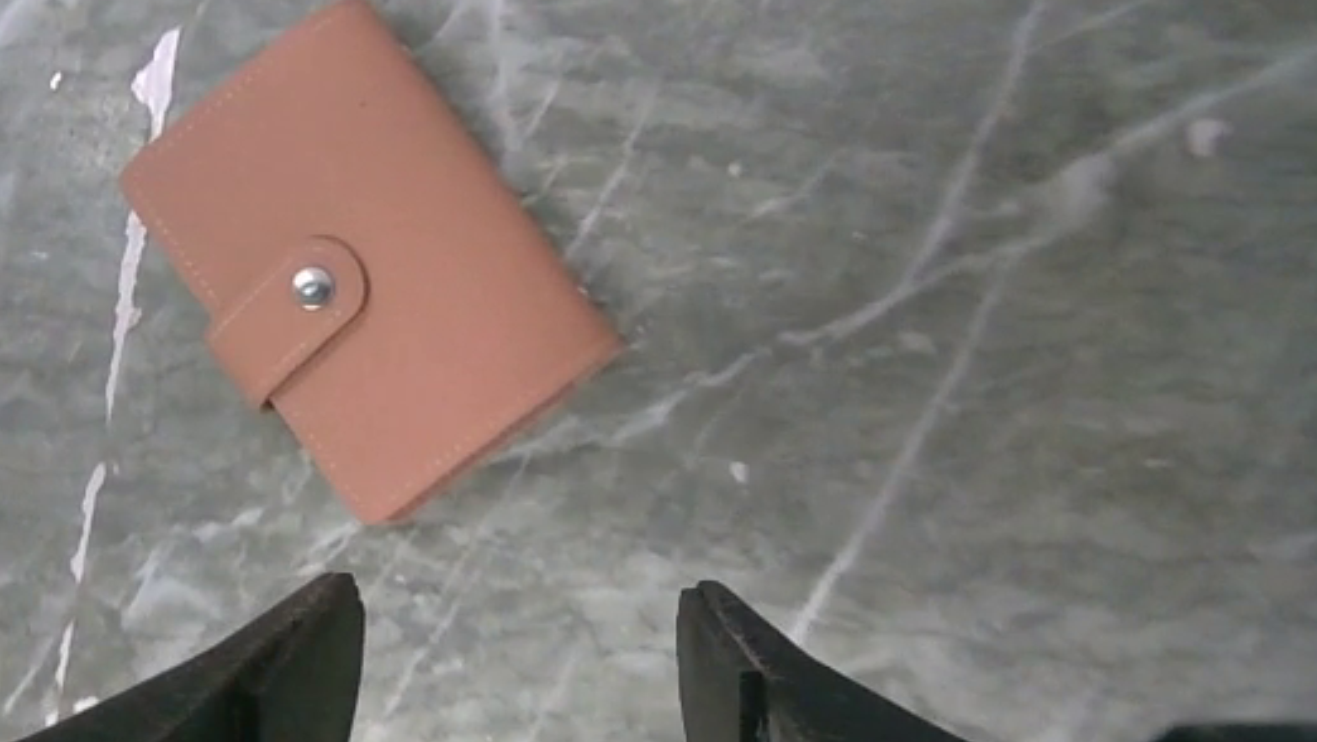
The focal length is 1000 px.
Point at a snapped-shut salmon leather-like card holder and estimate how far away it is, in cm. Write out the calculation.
Location: (364, 362)
Edge pixels: (222, 84), (493, 445)
Apparent size = sqrt((493 - 222)^2 + (445 - 84)^2) = 451 px
Actual size: about 10.5 cm
Distance = focal length * actual size / apparent size = 1000 * 10.5 / 451 = 23.3 cm
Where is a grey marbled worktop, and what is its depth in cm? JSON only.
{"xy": [992, 258], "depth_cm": 24.4}
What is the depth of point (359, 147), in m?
0.23
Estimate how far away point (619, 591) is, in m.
0.25
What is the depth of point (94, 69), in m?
0.25
